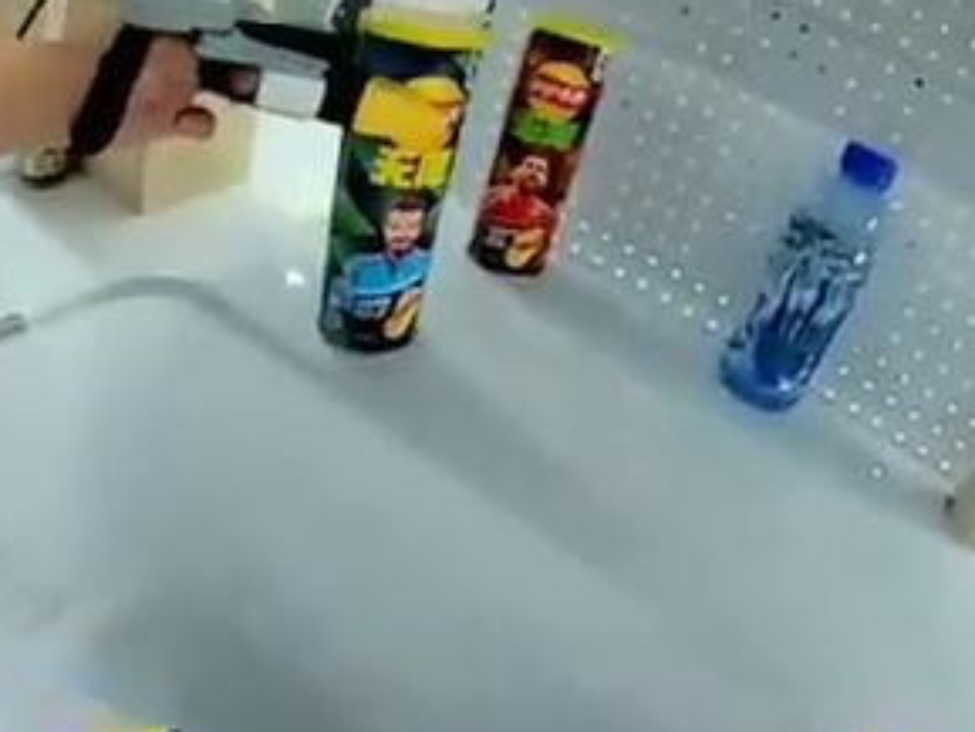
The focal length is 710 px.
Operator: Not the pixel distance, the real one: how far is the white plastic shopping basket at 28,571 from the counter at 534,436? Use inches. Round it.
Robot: 13
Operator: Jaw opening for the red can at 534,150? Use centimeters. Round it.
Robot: 6
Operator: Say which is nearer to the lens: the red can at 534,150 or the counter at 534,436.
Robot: counter
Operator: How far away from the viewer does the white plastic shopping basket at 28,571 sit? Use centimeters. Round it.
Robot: 34
